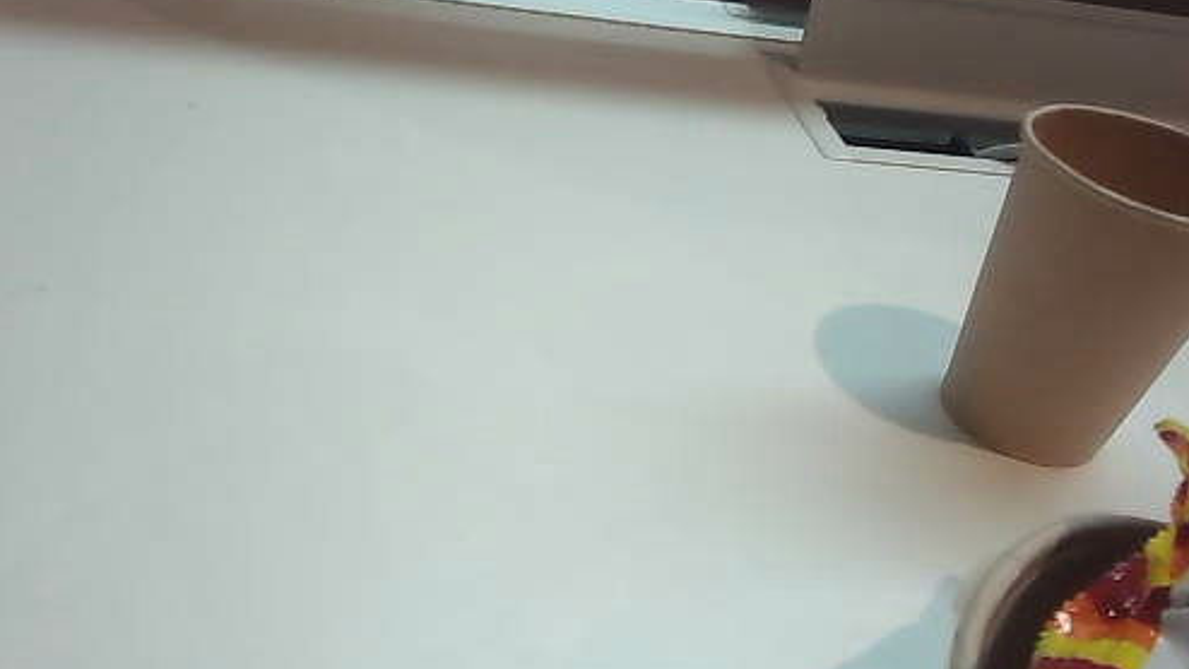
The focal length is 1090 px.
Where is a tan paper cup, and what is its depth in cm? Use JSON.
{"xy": [1130, 215], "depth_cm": 28.9}
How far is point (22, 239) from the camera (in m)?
0.364
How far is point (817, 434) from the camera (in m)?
0.347
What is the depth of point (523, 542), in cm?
28.9
